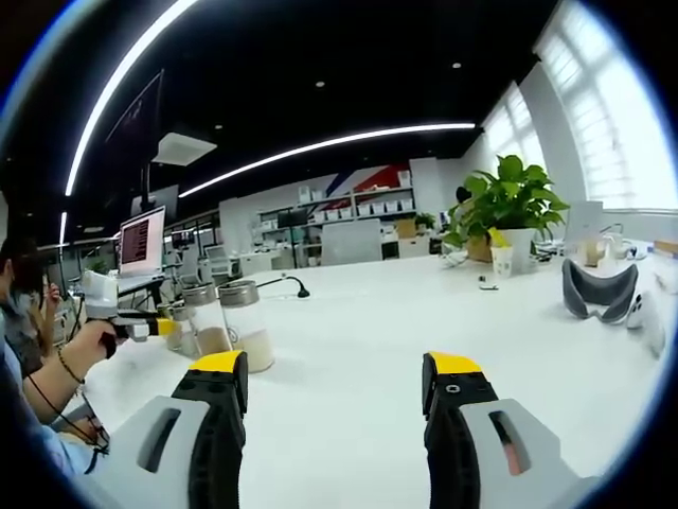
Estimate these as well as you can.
Q: Is the distance from the camera to the surface at (285,313) greater than the distance to the surface at (315,331)? True or false?
A: True.
Q: What's the z-distance of the surface at (338,312) from the camera? In centimeters, please. Use a full sentence.
A: The surface at (338,312) lies at roughly 48.3 cm from the camera.
Q: Depth of the surface at (252,210) from the viewer? In centimeters, please. Tell me briefly.
A: The camera depth at the surface at (252,210) is 527.0 cm.
Q: Depth reading at the surface at (311,362)? In centimeters, please. Use a full sentence.
A: The camera is separated from the surface at (311,362) by 28.7 cm.
Q: Relative to the camera, is the surface at (177,151) nearer than the surface at (345,258)? True or false?
A: False.
Q: How far apart, point to point, are the surface at (338,312) and the surface at (285,313)? In centimeters, please. Use a full sentence.
A: The straight-line distance between the surface at (338,312) and the surface at (285,313) is 13.2 cm.
